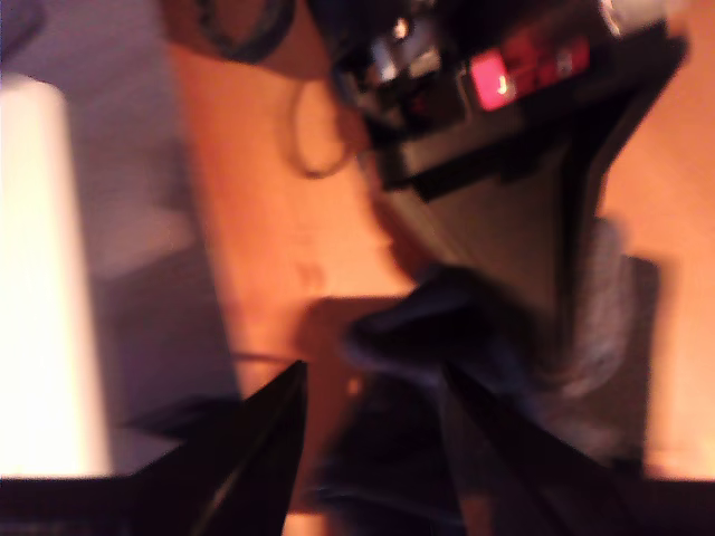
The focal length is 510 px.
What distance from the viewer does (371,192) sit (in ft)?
0.912

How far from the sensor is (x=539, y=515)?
7.4cm

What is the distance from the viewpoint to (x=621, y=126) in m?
0.102

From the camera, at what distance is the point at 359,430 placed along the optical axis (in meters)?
0.234

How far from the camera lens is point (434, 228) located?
11.6 cm

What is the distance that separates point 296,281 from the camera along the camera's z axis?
266 mm

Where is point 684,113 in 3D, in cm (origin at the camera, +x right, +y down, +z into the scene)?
(16.6, -8.1, 26.5)

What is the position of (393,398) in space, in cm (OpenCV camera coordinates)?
(1.4, 6.1, 23.7)

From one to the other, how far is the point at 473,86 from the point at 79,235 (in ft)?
0.924

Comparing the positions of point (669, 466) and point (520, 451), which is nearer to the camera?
point (520, 451)

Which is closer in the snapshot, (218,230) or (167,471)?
(167,471)

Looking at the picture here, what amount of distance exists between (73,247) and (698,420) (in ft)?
1.074

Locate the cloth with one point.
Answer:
[470,336]

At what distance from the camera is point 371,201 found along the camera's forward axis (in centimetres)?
27.6

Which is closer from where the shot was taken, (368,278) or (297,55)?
(368,278)

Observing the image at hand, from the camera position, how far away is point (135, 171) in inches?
12.36

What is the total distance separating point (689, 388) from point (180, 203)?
277 millimetres

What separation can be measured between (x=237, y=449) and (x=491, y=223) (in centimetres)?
7.3
